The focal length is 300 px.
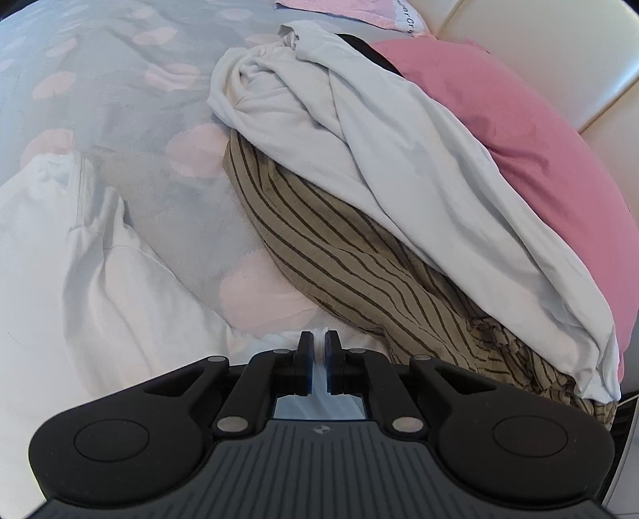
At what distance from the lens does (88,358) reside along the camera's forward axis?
14.5 centimetres

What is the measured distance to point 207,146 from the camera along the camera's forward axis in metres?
0.247

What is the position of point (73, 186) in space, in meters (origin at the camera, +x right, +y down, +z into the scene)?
(-0.172, -0.056, 0.148)

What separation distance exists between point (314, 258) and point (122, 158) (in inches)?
7.82

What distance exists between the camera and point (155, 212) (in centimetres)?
20.7

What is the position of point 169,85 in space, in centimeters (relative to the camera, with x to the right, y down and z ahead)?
(-17.6, -21.0, 26.6)

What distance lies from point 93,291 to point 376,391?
18.7cm

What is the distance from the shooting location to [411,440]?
5.7cm

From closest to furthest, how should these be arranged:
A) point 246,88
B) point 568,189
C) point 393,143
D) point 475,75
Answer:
point 393,143
point 246,88
point 568,189
point 475,75

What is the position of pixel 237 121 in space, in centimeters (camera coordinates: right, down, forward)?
(-7.2, -12.4, 22.7)

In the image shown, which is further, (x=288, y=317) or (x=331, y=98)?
(x=331, y=98)

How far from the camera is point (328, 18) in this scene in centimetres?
48.1

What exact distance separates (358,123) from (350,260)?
11.5 centimetres

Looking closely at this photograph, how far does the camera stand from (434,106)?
0.246m

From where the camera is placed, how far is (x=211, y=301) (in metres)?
0.195

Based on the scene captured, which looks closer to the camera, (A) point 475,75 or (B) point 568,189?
(B) point 568,189

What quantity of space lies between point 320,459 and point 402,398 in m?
0.028

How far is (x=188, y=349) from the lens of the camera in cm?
15.7

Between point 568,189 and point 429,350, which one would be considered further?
point 568,189

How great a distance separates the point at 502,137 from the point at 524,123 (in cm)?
5.0

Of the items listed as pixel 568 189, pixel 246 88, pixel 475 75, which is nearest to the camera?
pixel 246 88

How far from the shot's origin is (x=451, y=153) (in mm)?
231

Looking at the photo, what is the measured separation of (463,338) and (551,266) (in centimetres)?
10.2
